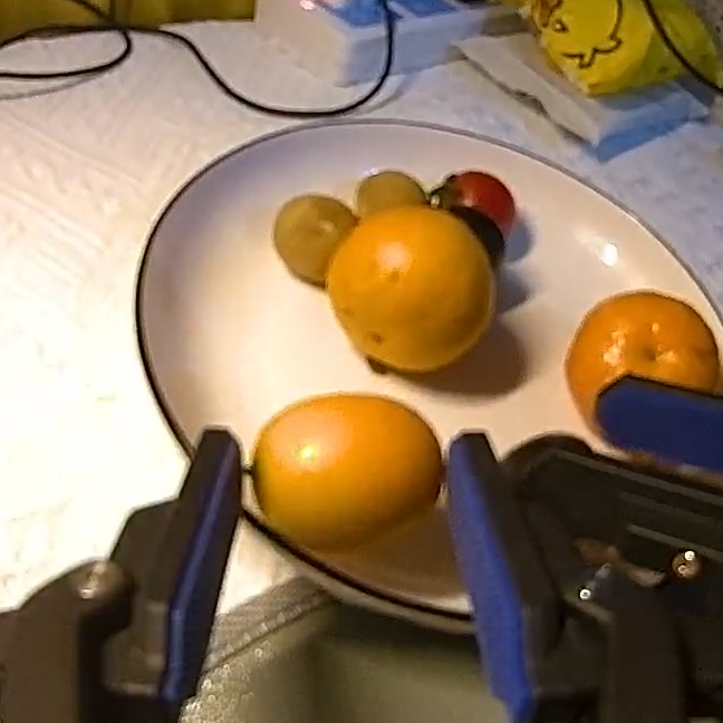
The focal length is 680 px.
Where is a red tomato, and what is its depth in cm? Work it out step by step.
Location: (469, 188)
Opposite edges: (448, 178), (516, 216)
Apparent size = √((516 - 448)² + (216 - 178)²) = 78 px
Real size ≈ 2.7 cm
Depth = focal length × real size / apparent size = 680 × 2.7 / 78 = 23.5 cm
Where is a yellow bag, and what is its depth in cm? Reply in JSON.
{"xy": [594, 27], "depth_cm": 30.3}
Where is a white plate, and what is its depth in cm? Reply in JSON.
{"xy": [233, 339], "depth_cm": 18.3}
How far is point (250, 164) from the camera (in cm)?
21.0
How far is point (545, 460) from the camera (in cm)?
12.6
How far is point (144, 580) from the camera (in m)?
0.079
